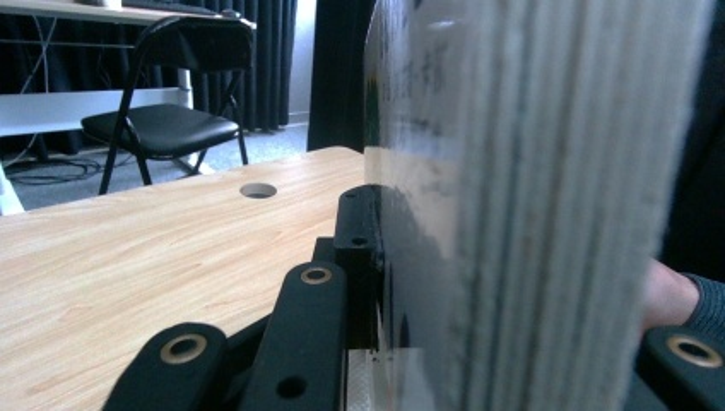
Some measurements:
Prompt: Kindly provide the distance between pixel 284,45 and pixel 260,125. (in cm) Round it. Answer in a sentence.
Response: The actual distance between pixel 284,45 and pixel 260,125 is close to 56 cm.

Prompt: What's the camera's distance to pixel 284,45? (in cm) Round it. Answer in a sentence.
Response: The distance from the camera to pixel 284,45 is 245 cm.

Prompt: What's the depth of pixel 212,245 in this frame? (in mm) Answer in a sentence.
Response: From the lens, pixel 212,245 is about 390 mm away.

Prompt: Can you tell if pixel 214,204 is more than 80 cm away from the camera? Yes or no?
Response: no

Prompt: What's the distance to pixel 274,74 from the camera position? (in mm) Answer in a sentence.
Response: Pixel 274,74 is at a depth of 2496 mm.

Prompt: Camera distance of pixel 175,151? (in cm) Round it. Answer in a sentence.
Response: In this image, the depth of pixel 175,151 is roughly 109 cm.

